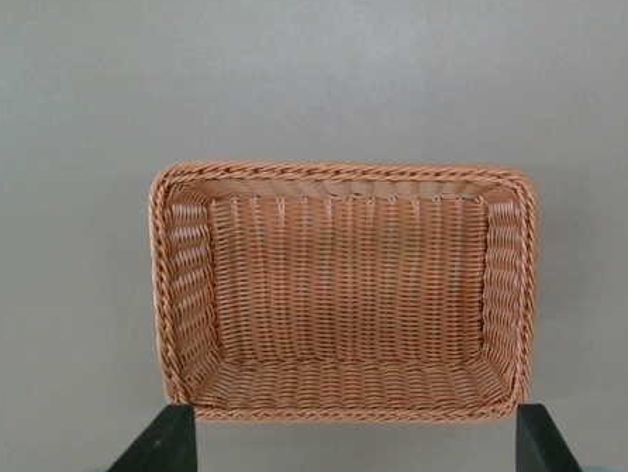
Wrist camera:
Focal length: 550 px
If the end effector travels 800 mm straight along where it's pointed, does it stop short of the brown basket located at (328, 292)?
no
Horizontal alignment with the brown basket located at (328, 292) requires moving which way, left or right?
left
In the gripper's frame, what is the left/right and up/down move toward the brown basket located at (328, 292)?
left 54 mm / down 55 mm
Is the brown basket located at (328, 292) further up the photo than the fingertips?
yes
